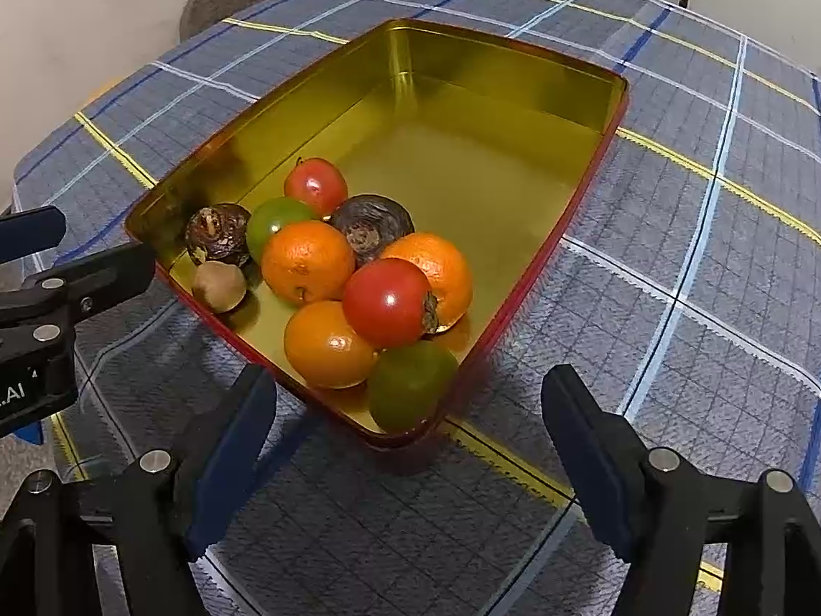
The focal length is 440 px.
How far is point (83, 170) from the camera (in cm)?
30.6
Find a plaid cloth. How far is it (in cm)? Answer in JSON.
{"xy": [763, 279], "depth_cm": 18.3}
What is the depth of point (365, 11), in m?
0.42
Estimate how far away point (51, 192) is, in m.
0.30
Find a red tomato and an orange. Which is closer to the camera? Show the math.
Red tomato: at (388, 302), depth ≈ 14.1 cm
Orange: at (308, 260), depth ≈ 16.7 cm
Comparison: 14.1 < 16.7
Closer: red tomato
